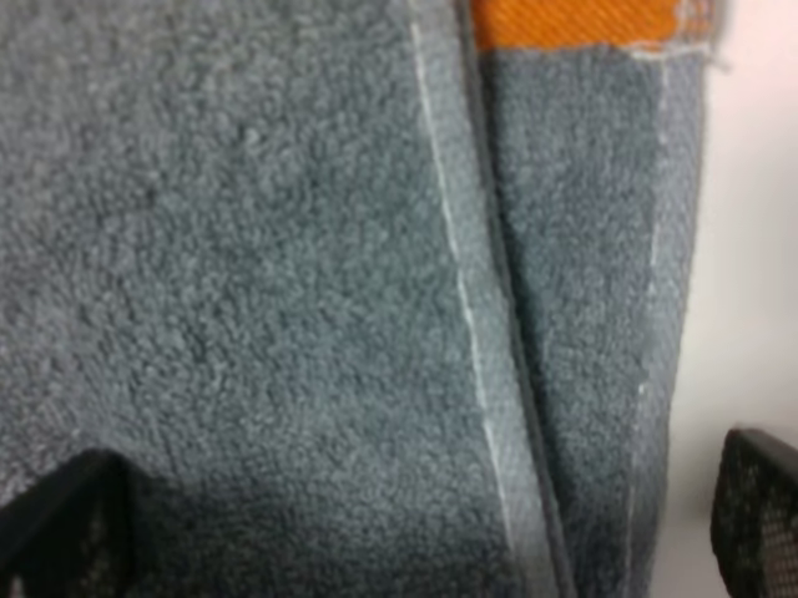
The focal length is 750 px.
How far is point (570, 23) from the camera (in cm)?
10.5
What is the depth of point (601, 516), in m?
0.12
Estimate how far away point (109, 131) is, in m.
0.10
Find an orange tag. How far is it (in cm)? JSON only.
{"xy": [574, 21], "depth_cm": 10.5}
